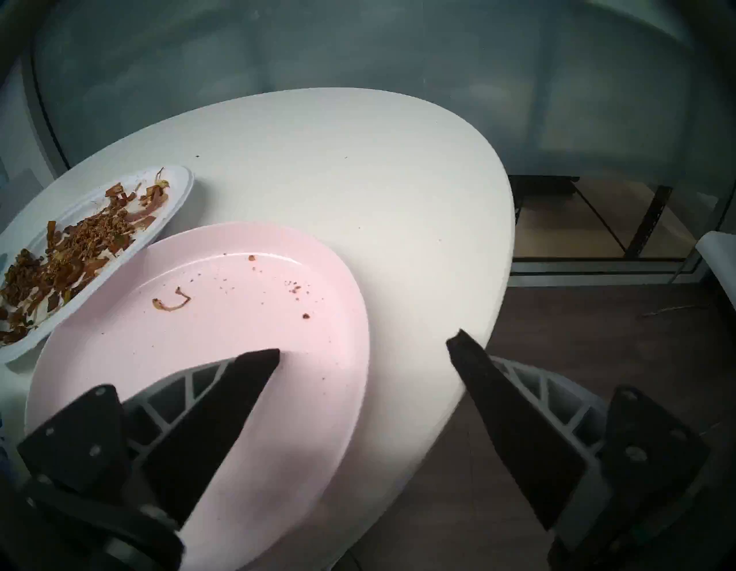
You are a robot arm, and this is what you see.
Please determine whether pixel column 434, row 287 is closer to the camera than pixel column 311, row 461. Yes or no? no
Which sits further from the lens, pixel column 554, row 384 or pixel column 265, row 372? pixel column 265, row 372
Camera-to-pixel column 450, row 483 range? 67.5 cm
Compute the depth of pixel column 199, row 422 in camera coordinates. 6.7 cm
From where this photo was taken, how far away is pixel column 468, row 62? 61.0 cm
